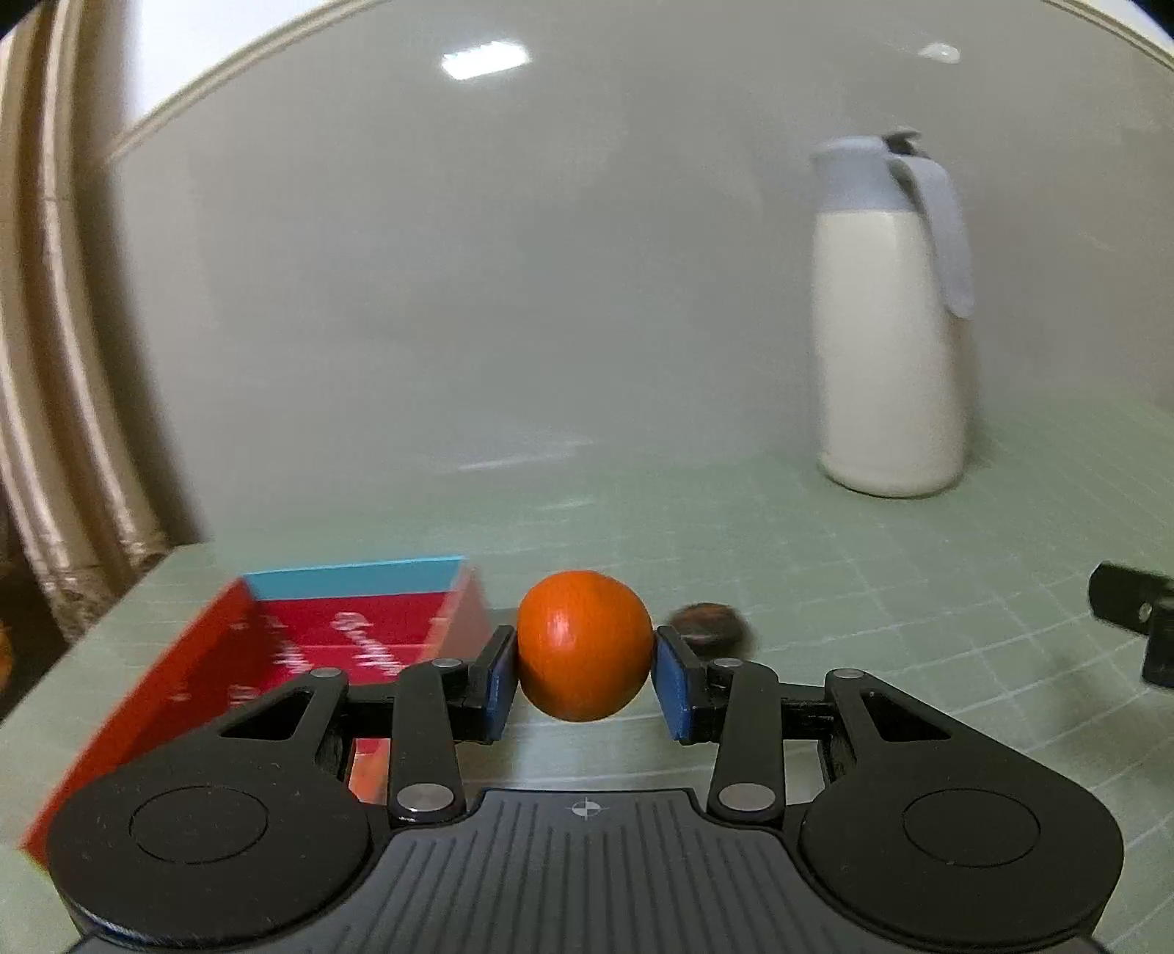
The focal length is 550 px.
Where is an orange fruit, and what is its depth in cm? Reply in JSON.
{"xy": [585, 630], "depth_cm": 12.8}
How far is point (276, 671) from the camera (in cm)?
29.5
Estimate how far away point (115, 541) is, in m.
0.507
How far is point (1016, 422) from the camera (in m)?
0.435
